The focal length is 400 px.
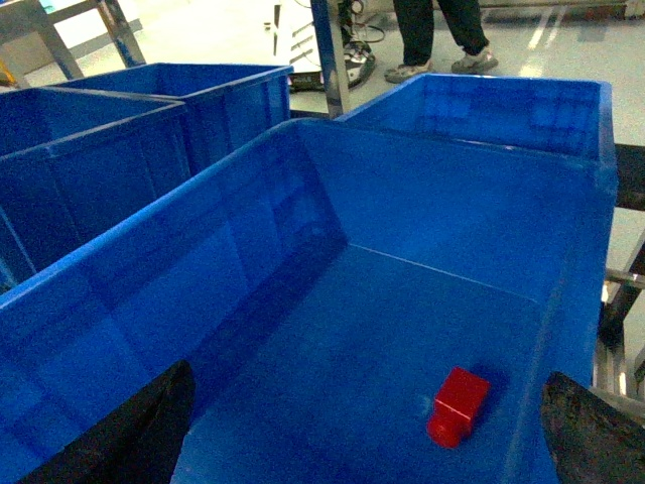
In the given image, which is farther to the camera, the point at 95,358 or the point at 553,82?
the point at 553,82

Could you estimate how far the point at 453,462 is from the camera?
305mm

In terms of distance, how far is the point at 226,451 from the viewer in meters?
0.340

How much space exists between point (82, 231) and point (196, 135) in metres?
0.257

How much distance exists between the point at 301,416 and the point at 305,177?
26.4 centimetres

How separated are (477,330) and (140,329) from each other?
12.11 inches

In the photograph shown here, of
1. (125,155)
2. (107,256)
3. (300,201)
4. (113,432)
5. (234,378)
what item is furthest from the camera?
(125,155)

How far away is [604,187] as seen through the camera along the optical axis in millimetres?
327

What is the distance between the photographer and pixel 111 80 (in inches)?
36.34

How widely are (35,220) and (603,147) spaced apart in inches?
25.98

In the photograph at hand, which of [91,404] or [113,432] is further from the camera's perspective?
[91,404]

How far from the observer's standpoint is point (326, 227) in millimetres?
534

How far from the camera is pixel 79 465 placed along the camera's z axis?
0.066 metres

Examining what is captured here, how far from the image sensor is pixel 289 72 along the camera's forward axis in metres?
0.837

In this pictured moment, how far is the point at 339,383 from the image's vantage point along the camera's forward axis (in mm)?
373

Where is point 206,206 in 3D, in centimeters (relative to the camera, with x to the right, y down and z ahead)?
(-11.2, -4.1, 36.9)

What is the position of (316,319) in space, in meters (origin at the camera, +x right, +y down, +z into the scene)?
(-0.012, 0.073, 0.433)
